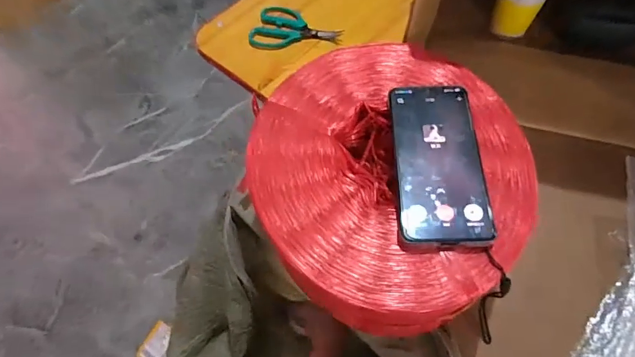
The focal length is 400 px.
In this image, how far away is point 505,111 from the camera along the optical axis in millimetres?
400

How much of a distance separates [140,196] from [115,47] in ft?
2.652

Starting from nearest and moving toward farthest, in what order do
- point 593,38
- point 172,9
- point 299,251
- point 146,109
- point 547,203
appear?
point 299,251 < point 547,203 < point 593,38 < point 146,109 < point 172,9

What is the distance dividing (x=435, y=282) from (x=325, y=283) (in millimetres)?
89

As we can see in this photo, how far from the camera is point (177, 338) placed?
2.308 feet

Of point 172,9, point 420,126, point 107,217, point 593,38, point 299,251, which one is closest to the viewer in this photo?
point 299,251

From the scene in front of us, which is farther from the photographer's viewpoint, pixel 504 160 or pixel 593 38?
pixel 593 38

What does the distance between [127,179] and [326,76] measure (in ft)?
3.851

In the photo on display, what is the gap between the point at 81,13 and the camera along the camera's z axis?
181.0cm

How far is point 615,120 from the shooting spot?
23.04 inches

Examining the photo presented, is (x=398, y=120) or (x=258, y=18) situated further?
(x=258, y=18)

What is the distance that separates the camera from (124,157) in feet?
4.975

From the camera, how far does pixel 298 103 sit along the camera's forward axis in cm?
42.3

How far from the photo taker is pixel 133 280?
4.124 ft

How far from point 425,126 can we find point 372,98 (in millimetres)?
75

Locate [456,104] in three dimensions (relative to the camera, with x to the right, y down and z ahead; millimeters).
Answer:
(135, -72, 391)

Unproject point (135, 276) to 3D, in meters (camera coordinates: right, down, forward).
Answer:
(-0.570, 0.309, 1.264)

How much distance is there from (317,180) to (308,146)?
39mm

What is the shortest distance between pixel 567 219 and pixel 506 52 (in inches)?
13.52

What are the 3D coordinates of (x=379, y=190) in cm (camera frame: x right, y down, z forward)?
(5.7, 1.1, 37.1)

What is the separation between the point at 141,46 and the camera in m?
1.762

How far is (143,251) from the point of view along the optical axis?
4.276 feet
